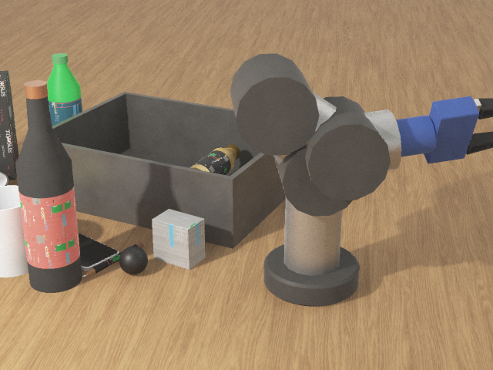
Prompt: Work out how far the ball at column 133, row 260 is from the camera's viewpoint.
Response: 1.20 m

Prompt: Along the viewing direction, how far away is the spot at column 333, row 27?
Response: 2.71 m

Prompt: From where this photo was taken, how far away is the box at column 179, row 239?
Response: 1.22 m

